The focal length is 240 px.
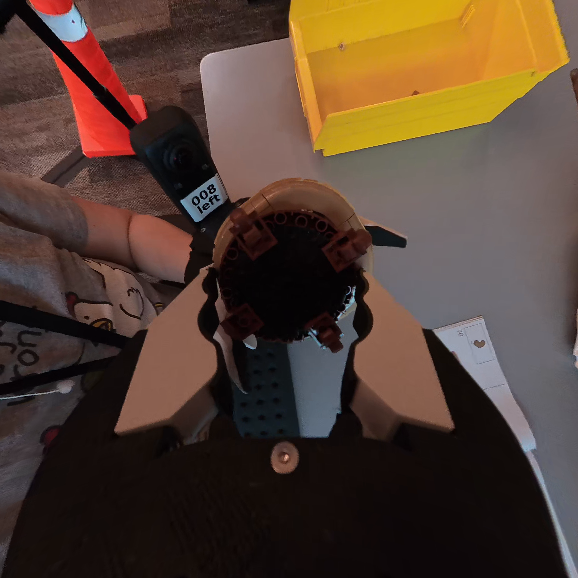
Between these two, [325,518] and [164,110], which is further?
[164,110]

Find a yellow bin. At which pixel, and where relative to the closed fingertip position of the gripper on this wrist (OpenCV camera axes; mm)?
(406, 119), offset (161, -217, 176)

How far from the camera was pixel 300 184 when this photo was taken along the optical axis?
123 millimetres

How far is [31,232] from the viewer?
0.258 metres

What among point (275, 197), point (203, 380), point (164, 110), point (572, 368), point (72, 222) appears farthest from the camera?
point (572, 368)

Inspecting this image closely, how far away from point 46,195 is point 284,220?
0.339m

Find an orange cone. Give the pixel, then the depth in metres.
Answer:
(90, 120), 0.999 metres

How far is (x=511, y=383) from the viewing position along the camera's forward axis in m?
0.348

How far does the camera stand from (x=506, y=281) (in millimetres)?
361

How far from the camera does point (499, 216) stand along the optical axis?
369 mm

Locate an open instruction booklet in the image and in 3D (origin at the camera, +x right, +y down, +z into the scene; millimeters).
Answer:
(475, 353), at (272, 94, 354)

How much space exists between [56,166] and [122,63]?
61.8 cm

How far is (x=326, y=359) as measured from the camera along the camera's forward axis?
1.203 ft

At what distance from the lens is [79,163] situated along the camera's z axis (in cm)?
119.0

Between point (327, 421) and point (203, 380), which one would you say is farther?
point (327, 421)

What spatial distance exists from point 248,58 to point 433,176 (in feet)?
1.210

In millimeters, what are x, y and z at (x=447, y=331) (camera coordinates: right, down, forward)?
(235, 63, 359)

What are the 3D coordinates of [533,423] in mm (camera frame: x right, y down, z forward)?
(345, 190, 342)

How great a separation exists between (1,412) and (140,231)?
0.252m

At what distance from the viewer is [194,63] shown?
1.204 meters

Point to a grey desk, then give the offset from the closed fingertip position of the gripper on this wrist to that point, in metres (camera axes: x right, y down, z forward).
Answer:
(438, 219), offset (0.232, -0.095, 0.222)
